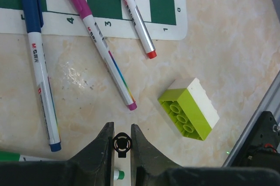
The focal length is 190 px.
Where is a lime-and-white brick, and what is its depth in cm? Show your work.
Location: (188, 109)
Edge pixels: (173, 83), (209, 133)
Size in the image = √((209 − 173)² + (133 − 83)²) = 62 px
True size ≈ 7.2 cm
Distance = focal length × true size ÷ size in the image = 190 × 7.2 ÷ 62 = 22.1 cm
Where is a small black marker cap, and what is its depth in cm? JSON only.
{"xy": [122, 142], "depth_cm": 12.0}
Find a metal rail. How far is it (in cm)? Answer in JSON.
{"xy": [279, 87], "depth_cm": 35.6}
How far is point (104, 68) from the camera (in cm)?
19.0
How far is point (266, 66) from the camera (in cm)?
33.5
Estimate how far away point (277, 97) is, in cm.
35.2
